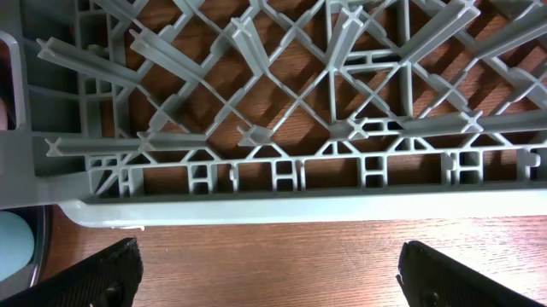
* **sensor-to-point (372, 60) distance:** 21.0 centimetres
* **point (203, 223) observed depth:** 20.5 centimetres
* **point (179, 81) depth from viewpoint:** 23.3 centimetres
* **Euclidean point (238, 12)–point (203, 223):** 17.0 centimetres
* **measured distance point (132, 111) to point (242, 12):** 12.4 centimetres
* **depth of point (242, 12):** 22.6 centimetres
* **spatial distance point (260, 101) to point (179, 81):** 7.1 centimetres
